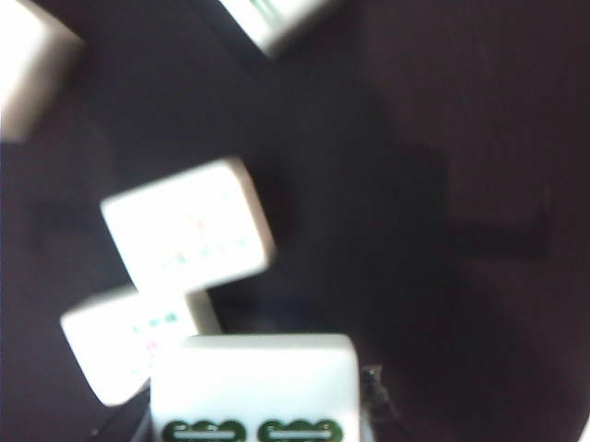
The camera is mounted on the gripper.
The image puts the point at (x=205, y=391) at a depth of 3.3 in.
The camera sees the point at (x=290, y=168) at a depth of 5.8 in.
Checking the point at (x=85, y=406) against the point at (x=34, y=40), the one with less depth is the point at (x=34, y=40).
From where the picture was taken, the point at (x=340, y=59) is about 5.5 in away.
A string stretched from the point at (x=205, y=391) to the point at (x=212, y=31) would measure 4.5 in.
